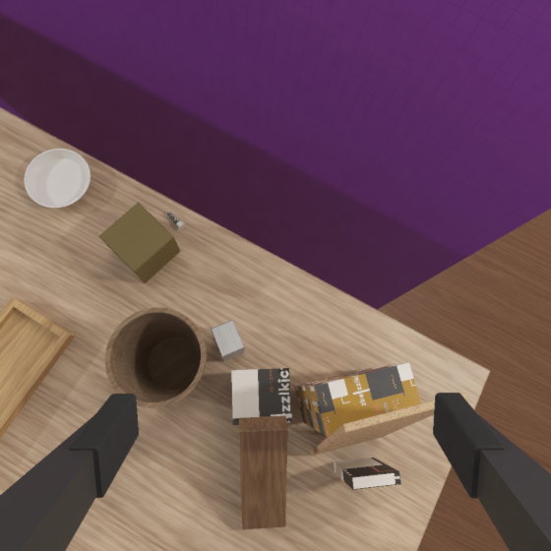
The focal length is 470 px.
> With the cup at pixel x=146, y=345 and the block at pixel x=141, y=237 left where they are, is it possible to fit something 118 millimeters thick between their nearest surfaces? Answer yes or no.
No.
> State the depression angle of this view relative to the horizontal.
76 deg.
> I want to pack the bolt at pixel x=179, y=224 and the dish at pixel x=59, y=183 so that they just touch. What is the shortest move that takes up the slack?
95 millimeters.
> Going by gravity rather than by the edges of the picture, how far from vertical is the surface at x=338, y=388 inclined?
90 deg.
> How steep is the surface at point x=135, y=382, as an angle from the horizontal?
84 deg.
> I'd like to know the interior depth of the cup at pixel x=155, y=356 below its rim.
105 millimeters.
